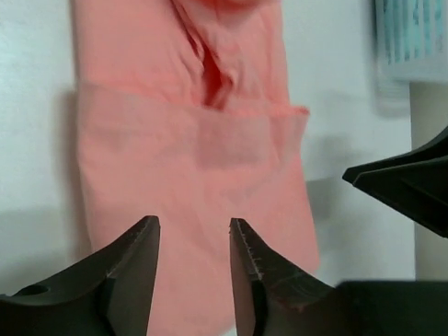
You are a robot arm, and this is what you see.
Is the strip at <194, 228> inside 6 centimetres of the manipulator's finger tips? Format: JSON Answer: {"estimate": false}
